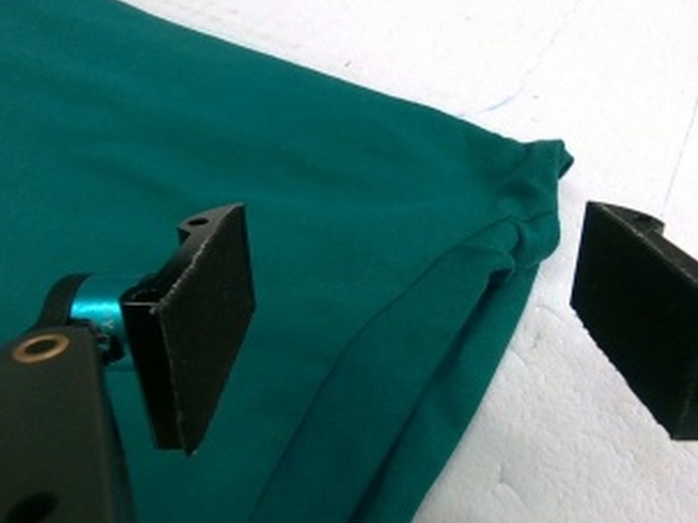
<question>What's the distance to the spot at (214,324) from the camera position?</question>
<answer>Around 3.6 inches</answer>
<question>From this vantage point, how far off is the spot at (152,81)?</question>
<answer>Around 8.6 inches</answer>
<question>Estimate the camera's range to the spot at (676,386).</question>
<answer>Around 3.1 inches</answer>
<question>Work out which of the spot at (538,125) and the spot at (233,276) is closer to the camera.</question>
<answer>The spot at (233,276)</answer>
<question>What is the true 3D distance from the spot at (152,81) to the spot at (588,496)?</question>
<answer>Around 8.8 inches</answer>
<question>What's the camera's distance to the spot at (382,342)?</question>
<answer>Around 5.6 inches</answer>
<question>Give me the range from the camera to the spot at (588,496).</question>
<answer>Around 4.8 inches</answer>
